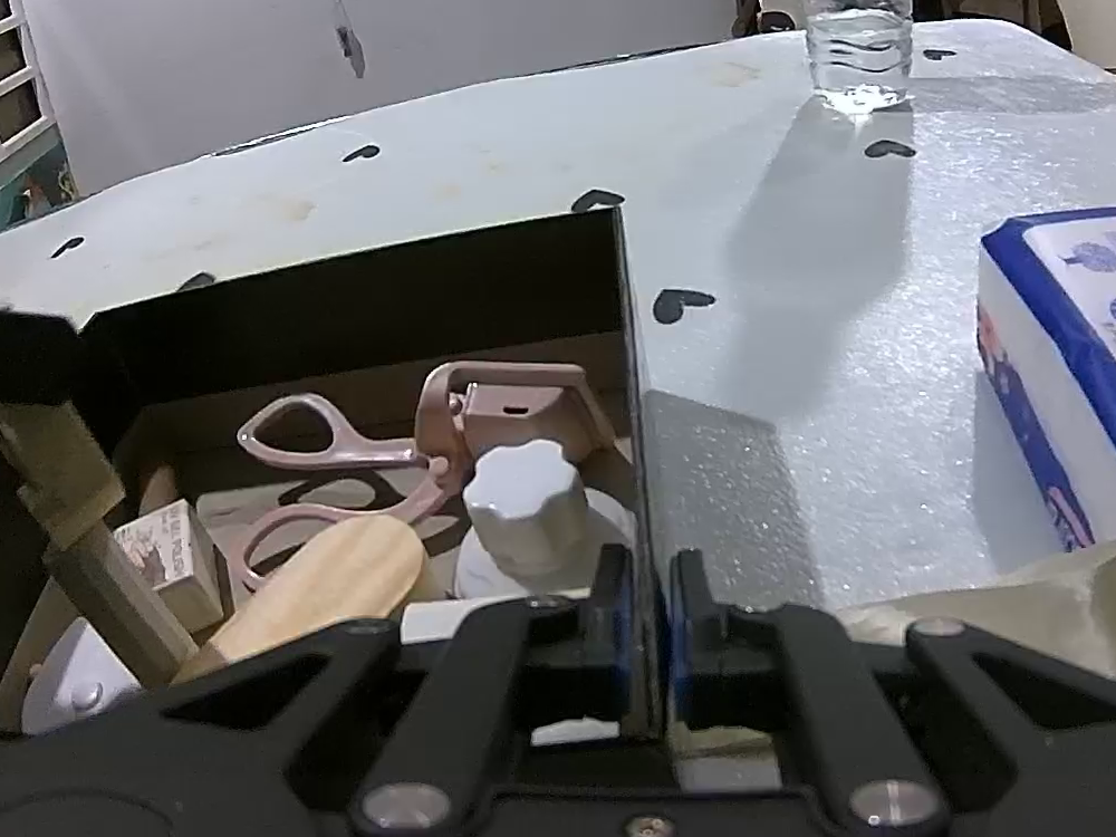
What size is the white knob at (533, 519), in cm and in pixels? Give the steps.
Physical size ≈ 3.3 cm
Edge pixels: (506, 447), (553, 572)
Size in the image = sqrt((553 - 506)^2 + (572 - 447)^2) = 134 px
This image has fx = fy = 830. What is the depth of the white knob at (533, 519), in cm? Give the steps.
Depth = focal length * physical size / size in the image = 830 * 3.3 / 134 = 20.4 cm
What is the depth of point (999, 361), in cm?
23.6
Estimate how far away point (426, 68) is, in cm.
113.3
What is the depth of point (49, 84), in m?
1.02
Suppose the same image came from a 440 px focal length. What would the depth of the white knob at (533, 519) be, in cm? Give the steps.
Depth = focal length * physical size / size in the image = 440 * 3.3 / 134 = 10.8 cm
